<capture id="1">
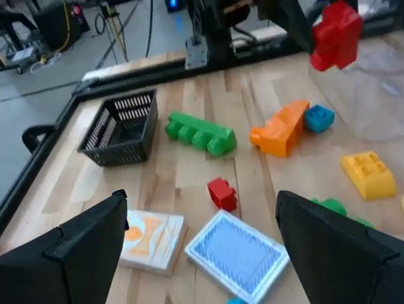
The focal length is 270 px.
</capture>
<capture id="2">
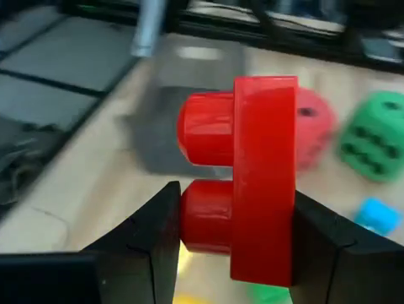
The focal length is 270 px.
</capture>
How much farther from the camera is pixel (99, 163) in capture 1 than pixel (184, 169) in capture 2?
10.9 cm.
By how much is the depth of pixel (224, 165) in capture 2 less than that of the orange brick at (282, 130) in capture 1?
28.7 cm.
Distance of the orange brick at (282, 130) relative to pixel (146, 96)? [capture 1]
Approximately 26.3 cm.
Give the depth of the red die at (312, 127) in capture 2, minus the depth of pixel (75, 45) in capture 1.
-394.6 cm.
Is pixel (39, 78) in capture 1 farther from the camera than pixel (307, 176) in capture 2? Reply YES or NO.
YES.
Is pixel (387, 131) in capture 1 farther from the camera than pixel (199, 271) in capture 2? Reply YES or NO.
YES.
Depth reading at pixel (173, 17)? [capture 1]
Approximately 376.6 cm.
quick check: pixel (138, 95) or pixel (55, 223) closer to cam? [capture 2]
Pixel (55, 223).
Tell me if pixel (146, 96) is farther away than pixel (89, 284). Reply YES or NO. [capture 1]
YES.
